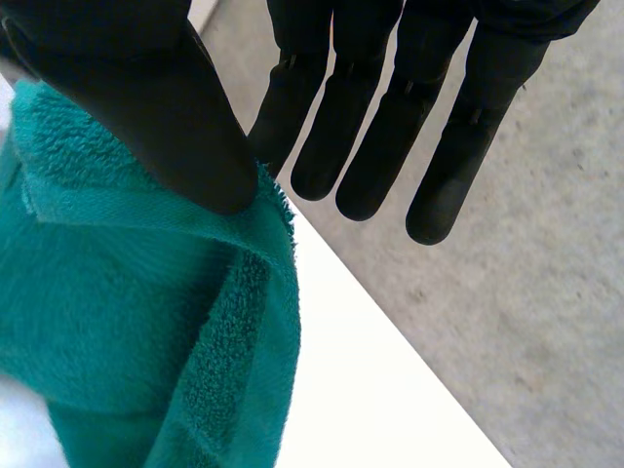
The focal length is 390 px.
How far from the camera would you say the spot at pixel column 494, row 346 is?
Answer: The spot at pixel column 494, row 346 sits 0.632 metres from the camera.
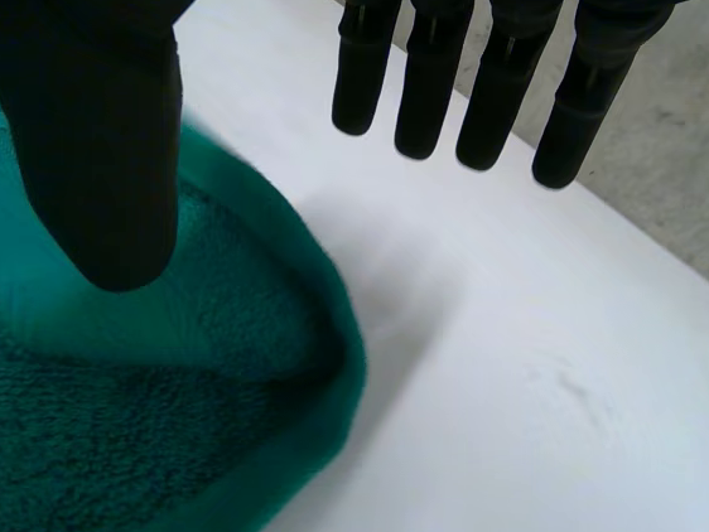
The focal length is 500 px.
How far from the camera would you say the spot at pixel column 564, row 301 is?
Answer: The spot at pixel column 564, row 301 sits 0.330 metres from the camera.
